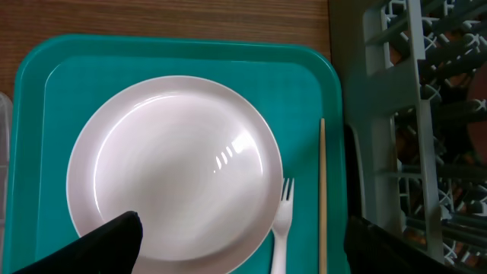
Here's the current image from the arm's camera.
Q1. how far from the grey dish rack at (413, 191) are the gripper tips right now
A1. I estimate 24.1 cm.

Q2. To point the jaws dead-on at the fork, how much should they move horizontally and vertically in the gripper's frame?
A2. Approximately 3.7 cm right and 11.0 cm down.

Q3. How much does the wrist need to advance for the fingertips to be even with the fork?
A3. 10.7 cm forward.

